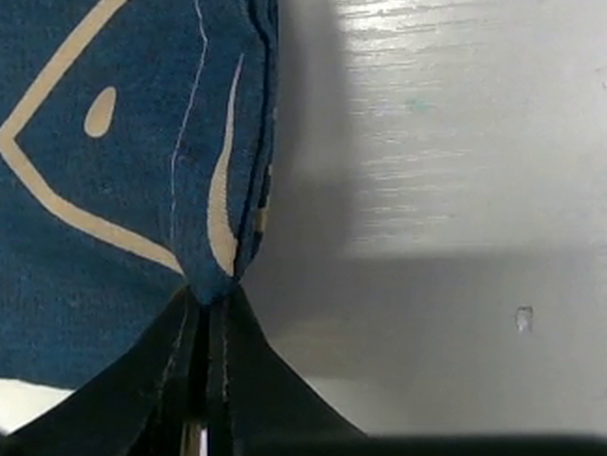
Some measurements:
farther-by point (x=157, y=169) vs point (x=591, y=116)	2.3 cm
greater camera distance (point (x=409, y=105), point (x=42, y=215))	point (x=42, y=215)
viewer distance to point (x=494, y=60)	13.1 cm
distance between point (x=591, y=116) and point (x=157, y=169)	8.2 cm
